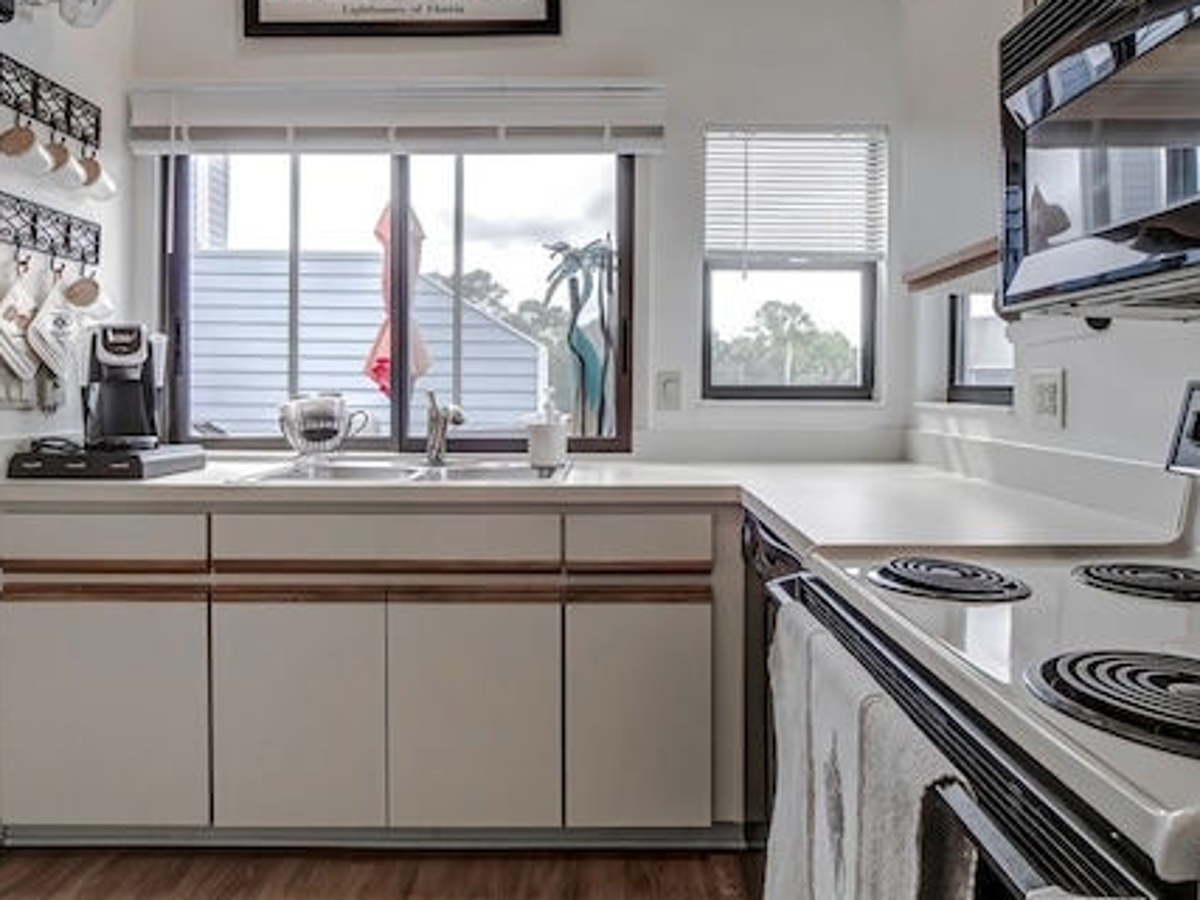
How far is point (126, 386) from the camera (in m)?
2.19
